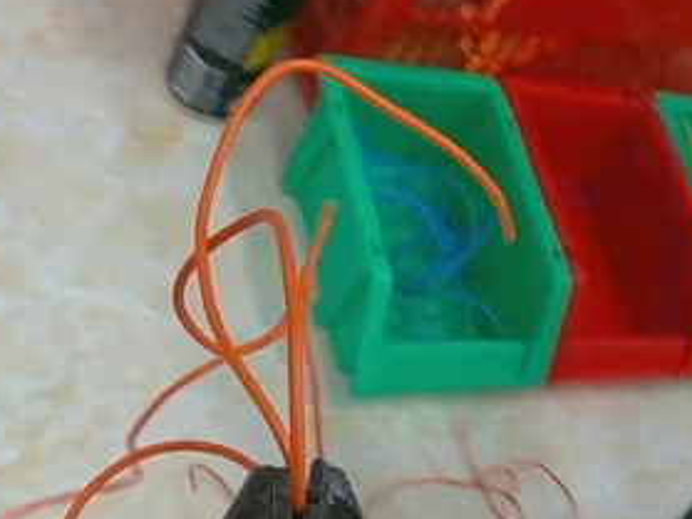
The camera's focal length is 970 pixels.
The point at (65, 326) appears at a camera distance of 48.3 cm.
Looking through the camera, the point at (286, 145) is about 60.7 cm away.
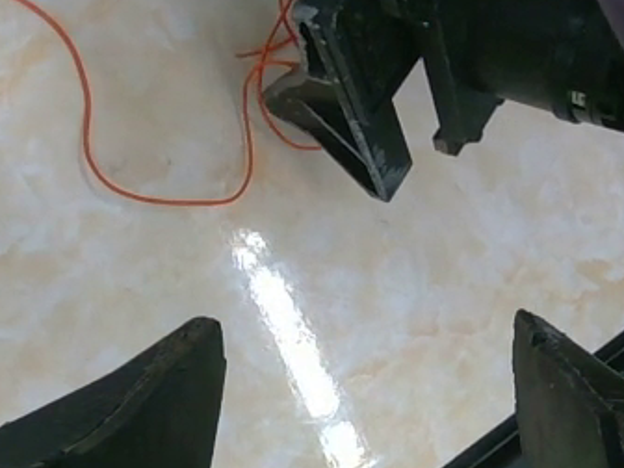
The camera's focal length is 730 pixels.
The point at (372, 223) appears at a camera distance of 35.6 cm.
Looking through the camera, the point at (52, 366) is about 29.0 cm away.
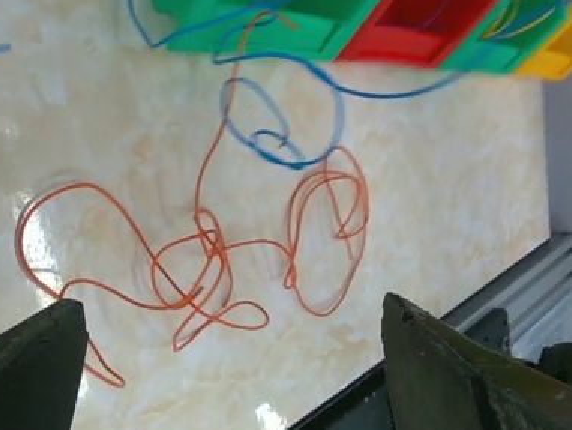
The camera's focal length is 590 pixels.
The point at (458, 352) appears at a camera distance of 10.6 cm.
Looking through the camera, the point at (412, 62) is about 43.1 cm away.
